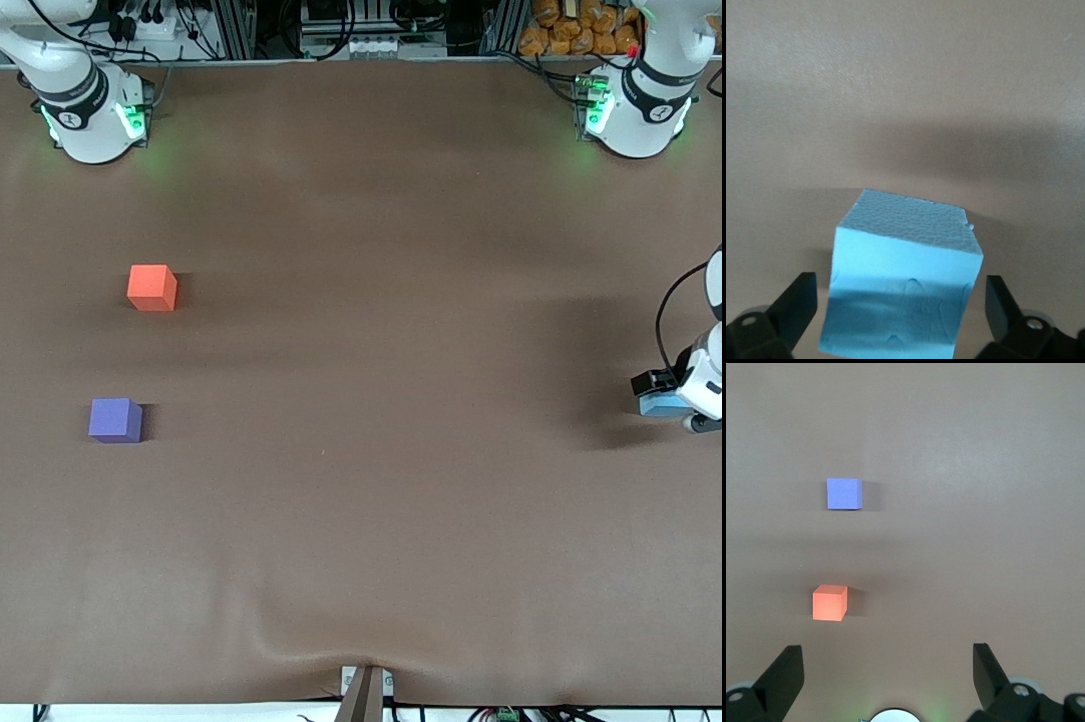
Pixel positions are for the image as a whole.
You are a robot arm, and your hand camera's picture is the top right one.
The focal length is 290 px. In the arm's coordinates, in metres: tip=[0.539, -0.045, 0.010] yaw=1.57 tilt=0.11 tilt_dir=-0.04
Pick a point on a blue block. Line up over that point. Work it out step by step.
Blue block: at (902, 284)
Spot straight below the gripper: (901, 292)
Offset right in the picture ≈ 0.004 m
Offset up in the picture ≈ 0.029 m
Picture right, in the arm's axes = (cos(yaw), sin(yaw)) = (cos(1.57), sin(1.57)) = (0.001, 1.000)
Picture up, in the arm's axes = (-sin(yaw), cos(yaw)) = (-1.000, 0.001)
Move = offset right × picture right + offset up × picture up = 0.004 × (0.001, 1.000) + 0.029 × (-1.000, 0.001) = (-0.029, 0.004) m
Target = tip + move = (0.539, -0.045) + (-0.029, 0.004) = (0.510, -0.041) m
Distance to move = √((-0.029)² + 0.004²) = 0.029 m
Lined up to begin with (within 0.02 m)? 0.029 ≥ 0.02, so no
